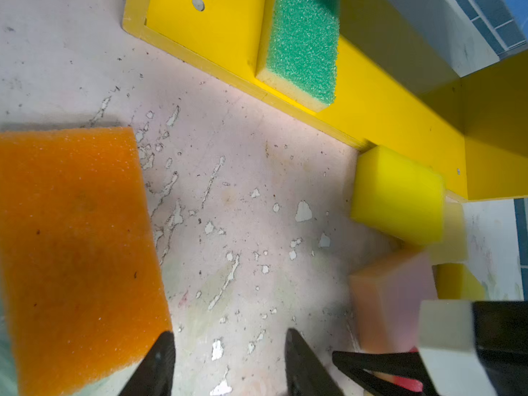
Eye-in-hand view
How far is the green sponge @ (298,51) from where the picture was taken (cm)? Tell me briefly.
19.1 cm.
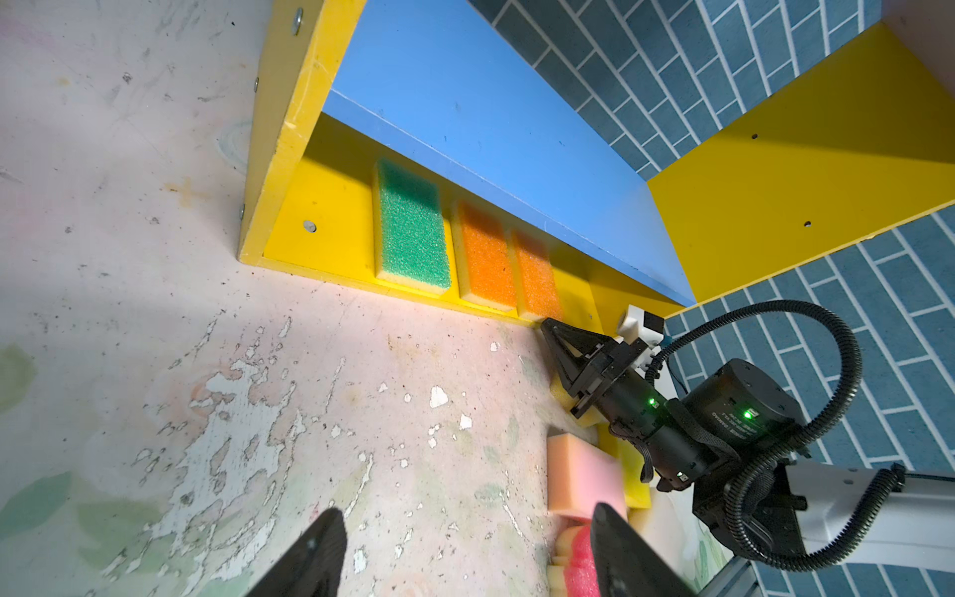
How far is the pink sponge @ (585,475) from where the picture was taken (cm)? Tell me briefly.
35.1 cm.
